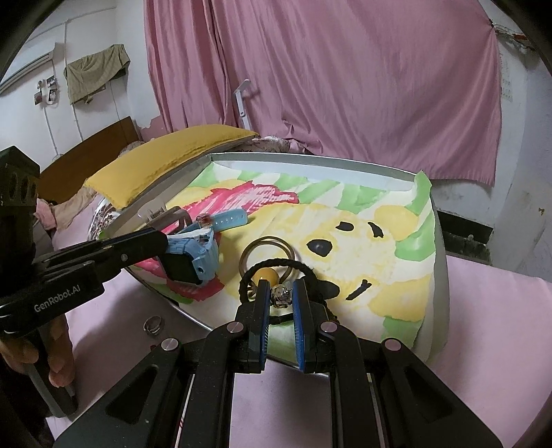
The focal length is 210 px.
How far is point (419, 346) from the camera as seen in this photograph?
9.8 centimetres

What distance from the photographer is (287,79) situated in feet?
3.225

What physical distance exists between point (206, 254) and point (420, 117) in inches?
45.47

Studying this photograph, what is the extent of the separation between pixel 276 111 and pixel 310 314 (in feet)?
4.396

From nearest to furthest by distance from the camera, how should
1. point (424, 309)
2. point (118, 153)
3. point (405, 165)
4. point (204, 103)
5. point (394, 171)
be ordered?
1. point (424, 309)
2. point (394, 171)
3. point (405, 165)
4. point (204, 103)
5. point (118, 153)

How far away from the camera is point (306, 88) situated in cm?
98.4

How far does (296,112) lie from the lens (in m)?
1.125

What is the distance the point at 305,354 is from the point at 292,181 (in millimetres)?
257

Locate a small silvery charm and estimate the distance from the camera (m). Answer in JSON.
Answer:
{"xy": [283, 297], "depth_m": 0.137}

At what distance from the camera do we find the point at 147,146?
59.2 centimetres

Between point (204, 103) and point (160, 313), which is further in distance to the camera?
point (204, 103)

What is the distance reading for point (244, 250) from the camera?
20.0 cm

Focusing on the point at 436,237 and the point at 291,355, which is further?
the point at 436,237

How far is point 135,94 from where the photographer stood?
62.34 inches

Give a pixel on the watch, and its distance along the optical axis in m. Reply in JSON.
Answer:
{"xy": [197, 255], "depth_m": 0.148}

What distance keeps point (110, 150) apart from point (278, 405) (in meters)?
2.625

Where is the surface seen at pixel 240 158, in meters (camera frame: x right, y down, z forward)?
(-0.063, -0.126, 0.341)

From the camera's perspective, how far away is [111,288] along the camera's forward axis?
182 millimetres

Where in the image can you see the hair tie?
(276, 265)

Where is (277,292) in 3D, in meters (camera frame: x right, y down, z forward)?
(0.000, 0.040, 0.137)
